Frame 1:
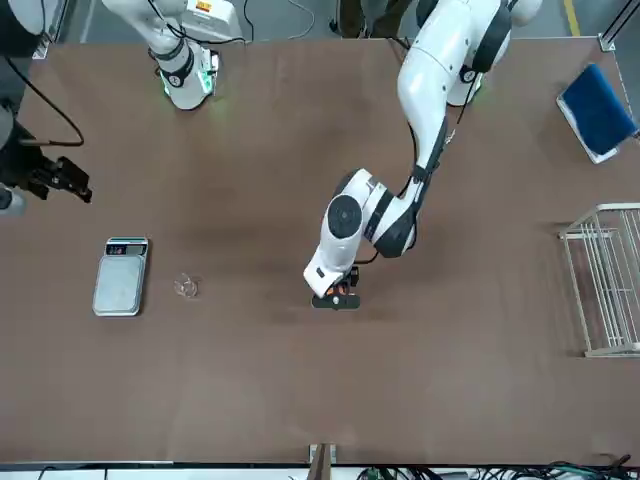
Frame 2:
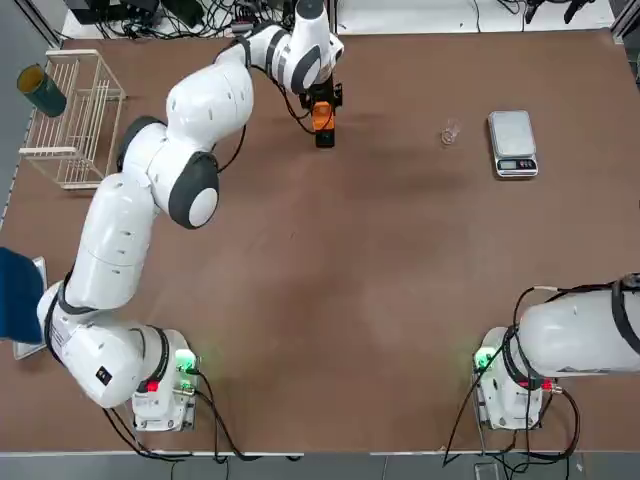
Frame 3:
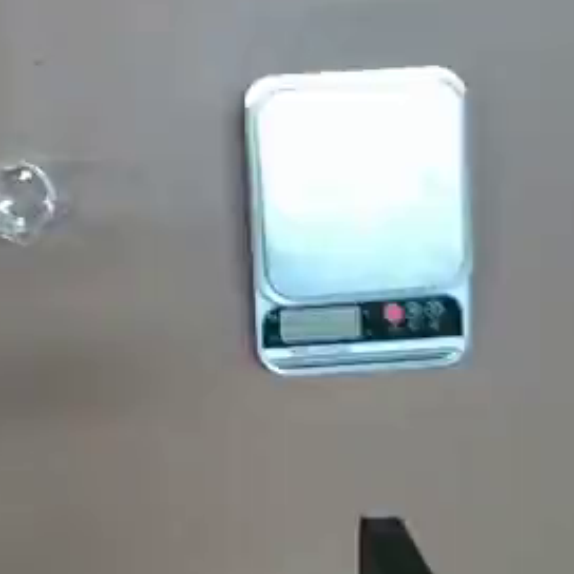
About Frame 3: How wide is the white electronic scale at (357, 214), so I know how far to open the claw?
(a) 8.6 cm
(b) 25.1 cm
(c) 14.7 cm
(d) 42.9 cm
c
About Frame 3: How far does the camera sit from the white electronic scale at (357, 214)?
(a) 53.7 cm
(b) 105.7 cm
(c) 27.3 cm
a
